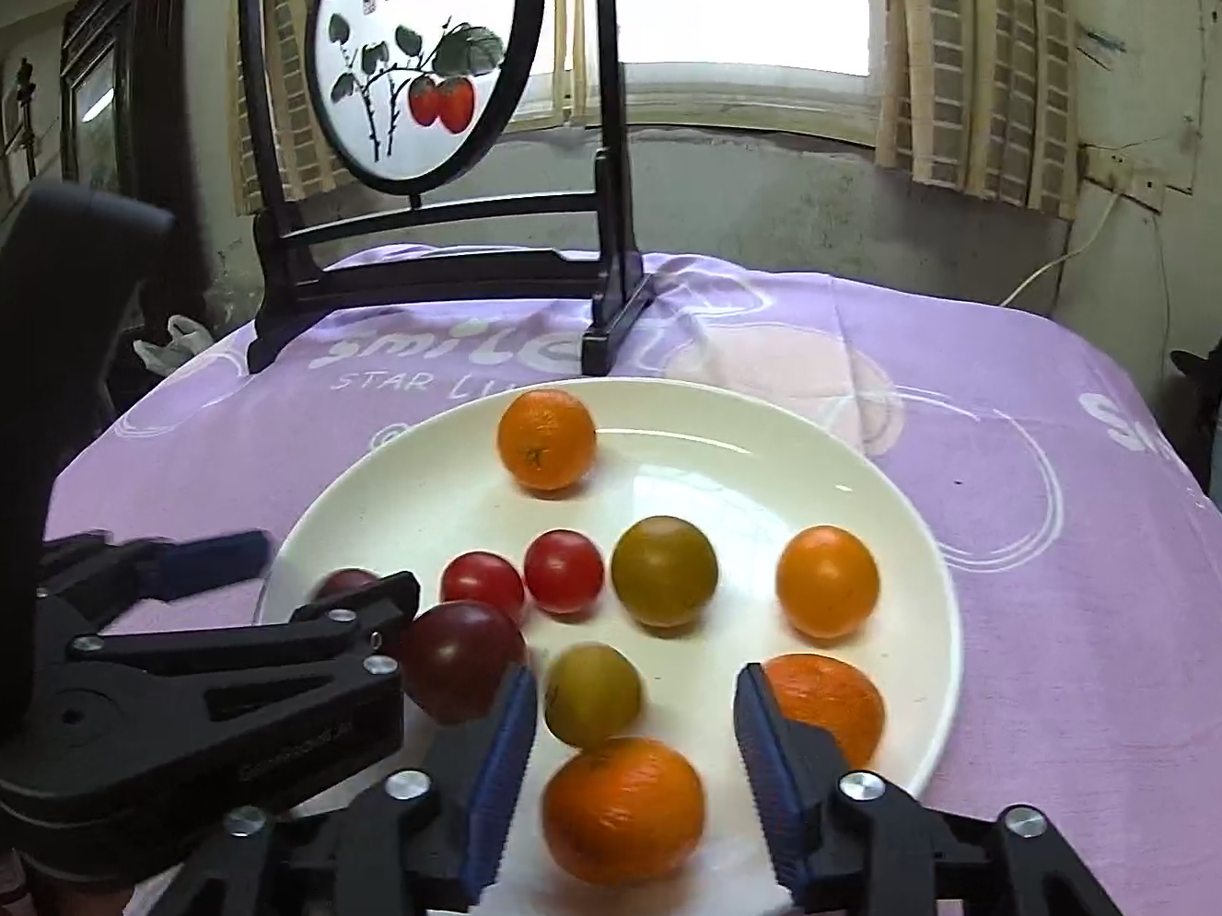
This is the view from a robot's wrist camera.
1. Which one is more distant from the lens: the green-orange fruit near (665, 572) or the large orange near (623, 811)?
The green-orange fruit is the more distant one.
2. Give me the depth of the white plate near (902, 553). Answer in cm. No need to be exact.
I'd estimate 20 cm.
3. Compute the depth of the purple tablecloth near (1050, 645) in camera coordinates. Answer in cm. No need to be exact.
Roughly 18 cm.
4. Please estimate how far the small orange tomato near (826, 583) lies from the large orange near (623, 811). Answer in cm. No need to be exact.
About 10 cm.
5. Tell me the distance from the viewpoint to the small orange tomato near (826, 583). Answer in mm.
183 mm.
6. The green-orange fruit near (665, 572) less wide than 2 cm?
no
